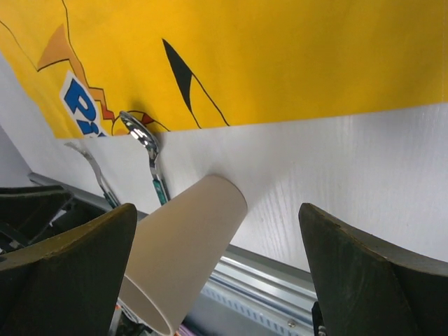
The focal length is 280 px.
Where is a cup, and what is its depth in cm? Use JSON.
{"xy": [180, 241], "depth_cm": 20.8}
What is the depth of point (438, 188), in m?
0.159
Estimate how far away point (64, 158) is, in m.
0.507
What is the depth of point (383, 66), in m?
0.140
